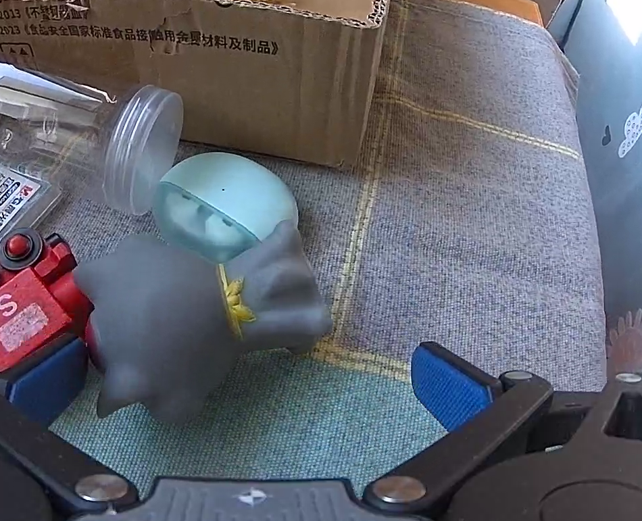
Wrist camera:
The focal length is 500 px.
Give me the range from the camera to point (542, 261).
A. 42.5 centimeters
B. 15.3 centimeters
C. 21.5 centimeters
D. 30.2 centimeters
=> C.
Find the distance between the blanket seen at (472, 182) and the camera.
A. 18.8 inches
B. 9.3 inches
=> B.
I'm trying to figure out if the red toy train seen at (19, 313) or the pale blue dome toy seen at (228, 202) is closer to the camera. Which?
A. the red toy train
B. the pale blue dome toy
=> A.
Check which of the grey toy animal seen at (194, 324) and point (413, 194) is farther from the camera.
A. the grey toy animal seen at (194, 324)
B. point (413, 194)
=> B.
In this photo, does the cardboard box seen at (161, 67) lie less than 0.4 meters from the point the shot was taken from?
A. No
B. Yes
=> B.
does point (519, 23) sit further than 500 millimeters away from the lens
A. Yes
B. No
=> B.
